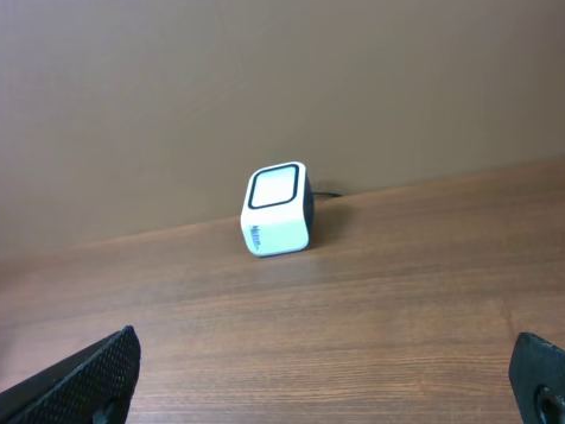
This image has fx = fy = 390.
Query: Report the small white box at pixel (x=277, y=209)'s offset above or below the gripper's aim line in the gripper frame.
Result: 14.0 cm down
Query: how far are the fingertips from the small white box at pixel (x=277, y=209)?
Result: 41.7 cm
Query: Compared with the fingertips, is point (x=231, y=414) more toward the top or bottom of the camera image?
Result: bottom
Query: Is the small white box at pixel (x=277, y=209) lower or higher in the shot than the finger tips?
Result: higher
